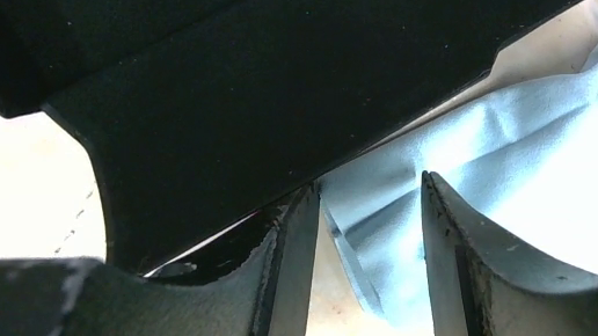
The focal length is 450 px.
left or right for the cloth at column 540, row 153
Right
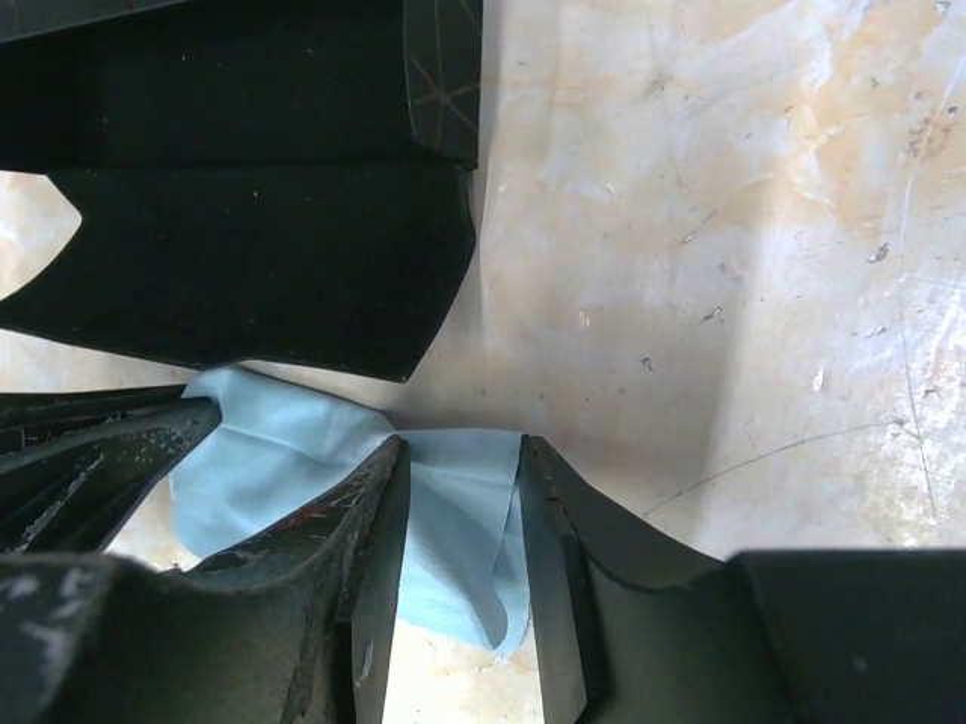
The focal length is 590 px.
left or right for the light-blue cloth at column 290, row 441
Left
